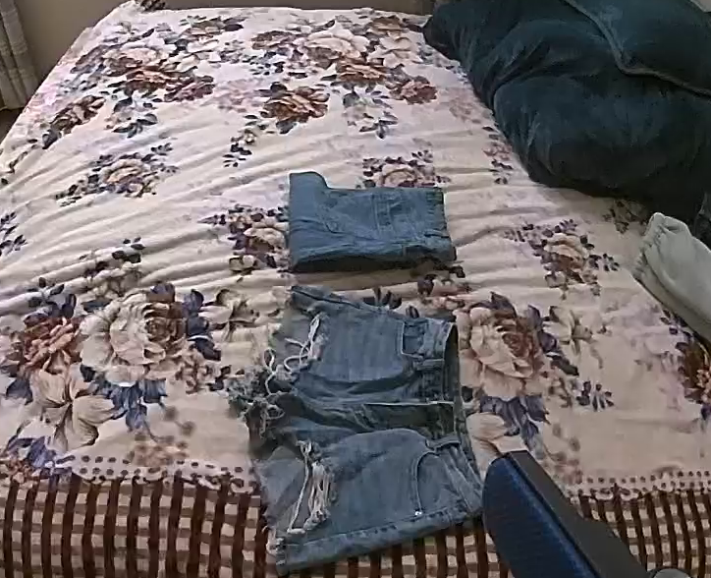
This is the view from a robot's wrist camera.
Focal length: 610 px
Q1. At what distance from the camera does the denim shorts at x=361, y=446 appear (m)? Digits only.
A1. 0.798

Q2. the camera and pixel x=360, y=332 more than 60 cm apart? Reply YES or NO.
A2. YES

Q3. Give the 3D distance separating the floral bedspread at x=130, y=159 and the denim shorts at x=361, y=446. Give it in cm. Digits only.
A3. 78.8

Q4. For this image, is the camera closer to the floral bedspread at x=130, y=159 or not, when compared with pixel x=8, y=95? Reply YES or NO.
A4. YES

